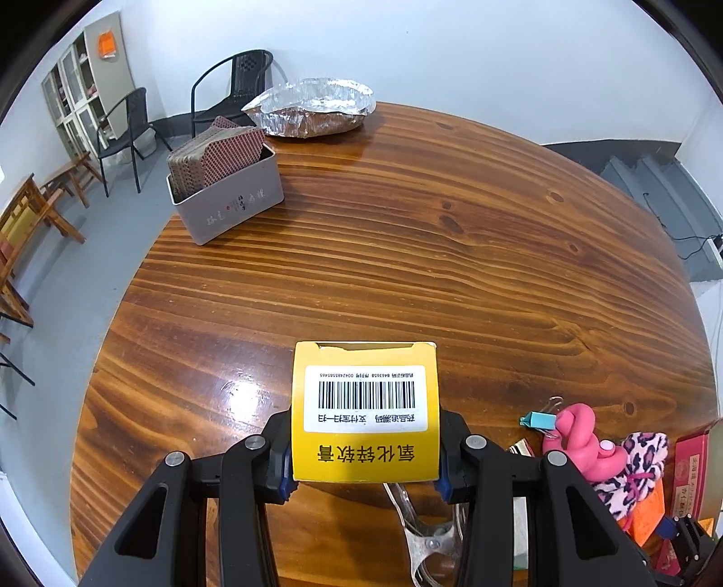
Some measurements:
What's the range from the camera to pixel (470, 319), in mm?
around 215 millimeters
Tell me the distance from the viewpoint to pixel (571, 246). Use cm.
around 27.0 centimeters
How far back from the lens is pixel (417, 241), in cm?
around 24.9 centimeters
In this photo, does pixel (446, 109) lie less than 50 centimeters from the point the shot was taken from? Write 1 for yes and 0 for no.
0
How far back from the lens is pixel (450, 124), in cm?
around 38.9 centimeters
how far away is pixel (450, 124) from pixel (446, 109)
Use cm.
around 127.5 centimeters
